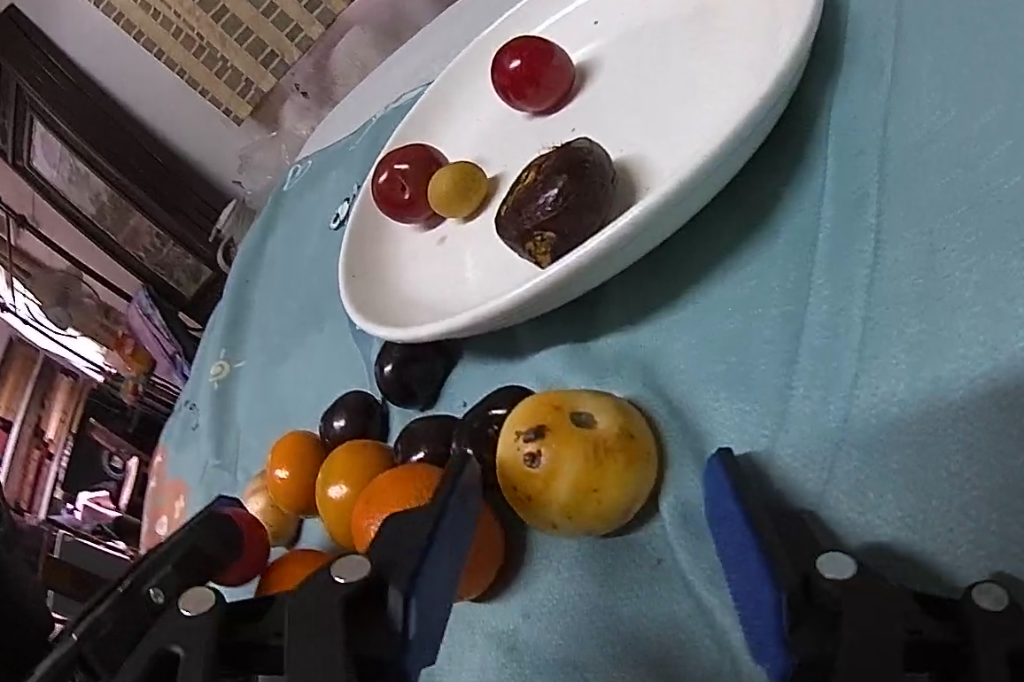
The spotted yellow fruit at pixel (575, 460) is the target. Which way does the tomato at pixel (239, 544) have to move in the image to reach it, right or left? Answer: right
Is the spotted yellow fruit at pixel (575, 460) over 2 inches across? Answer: No.
